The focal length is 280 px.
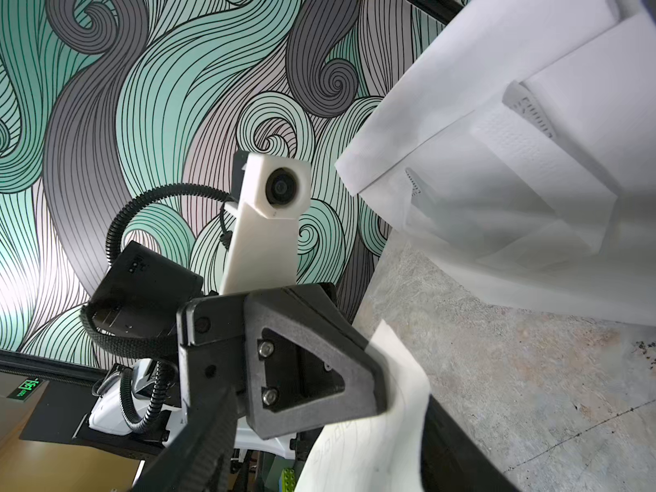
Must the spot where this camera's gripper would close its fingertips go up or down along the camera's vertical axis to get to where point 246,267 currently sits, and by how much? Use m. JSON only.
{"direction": "up", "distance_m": 0.038}

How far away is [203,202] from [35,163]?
0.324 meters

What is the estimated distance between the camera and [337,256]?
70.2 cm

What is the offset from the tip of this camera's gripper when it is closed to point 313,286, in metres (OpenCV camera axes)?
(-0.004, -0.029, 0.056)

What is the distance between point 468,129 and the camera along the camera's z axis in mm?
177

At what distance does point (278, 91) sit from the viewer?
59.1 cm

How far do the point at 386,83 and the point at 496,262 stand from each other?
53.5 centimetres

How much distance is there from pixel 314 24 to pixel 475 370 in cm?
65.6

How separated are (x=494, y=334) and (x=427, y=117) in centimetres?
26.5

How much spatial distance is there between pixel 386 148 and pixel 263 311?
18.0 cm

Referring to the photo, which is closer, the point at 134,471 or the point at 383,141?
the point at 383,141

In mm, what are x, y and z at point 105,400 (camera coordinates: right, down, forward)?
(-250, 161, 298)

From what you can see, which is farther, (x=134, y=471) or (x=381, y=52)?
(x=134, y=471)

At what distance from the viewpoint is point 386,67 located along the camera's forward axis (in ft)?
2.078

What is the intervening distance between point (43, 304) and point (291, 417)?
76.9 centimetres

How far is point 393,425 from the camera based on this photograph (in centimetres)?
9.4

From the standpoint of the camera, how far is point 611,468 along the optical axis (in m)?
0.225

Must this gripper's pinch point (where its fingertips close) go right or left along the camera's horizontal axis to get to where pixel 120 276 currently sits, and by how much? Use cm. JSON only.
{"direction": "left", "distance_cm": 13.2}

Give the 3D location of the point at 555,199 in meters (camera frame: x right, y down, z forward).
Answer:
(0.128, -0.025, 0.163)

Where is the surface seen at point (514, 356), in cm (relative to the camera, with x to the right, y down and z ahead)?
(20.3, 11.3, 31.4)

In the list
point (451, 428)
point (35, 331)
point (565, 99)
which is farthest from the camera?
point (35, 331)

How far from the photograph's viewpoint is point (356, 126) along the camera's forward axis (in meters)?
0.646

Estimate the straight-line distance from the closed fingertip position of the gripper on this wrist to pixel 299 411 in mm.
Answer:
33

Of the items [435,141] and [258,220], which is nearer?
[258,220]

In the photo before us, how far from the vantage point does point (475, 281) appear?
312 millimetres

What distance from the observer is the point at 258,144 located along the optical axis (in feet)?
1.990

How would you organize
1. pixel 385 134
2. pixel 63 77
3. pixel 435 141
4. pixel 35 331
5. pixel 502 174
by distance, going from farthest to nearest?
pixel 35 331
pixel 63 77
pixel 385 134
pixel 435 141
pixel 502 174
